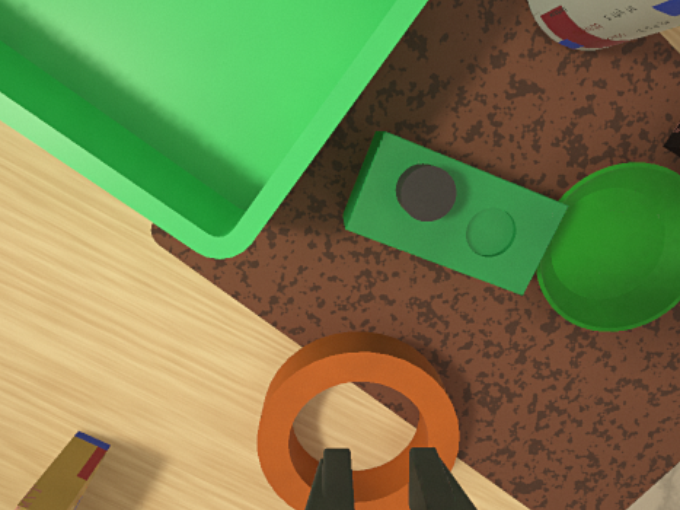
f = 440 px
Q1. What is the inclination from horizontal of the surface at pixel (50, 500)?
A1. 90°

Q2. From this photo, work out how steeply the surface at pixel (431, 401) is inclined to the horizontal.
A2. 0°

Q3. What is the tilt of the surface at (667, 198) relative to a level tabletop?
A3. 42°

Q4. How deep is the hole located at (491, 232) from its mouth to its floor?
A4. 3 millimetres

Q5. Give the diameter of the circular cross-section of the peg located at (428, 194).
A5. 23 millimetres

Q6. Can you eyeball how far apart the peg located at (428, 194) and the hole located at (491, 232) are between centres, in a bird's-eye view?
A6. 38 millimetres

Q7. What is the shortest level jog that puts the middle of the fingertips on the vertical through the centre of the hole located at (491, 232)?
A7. 69 millimetres

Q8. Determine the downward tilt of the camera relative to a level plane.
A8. 74°

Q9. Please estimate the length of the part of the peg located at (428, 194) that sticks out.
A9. 14 millimetres

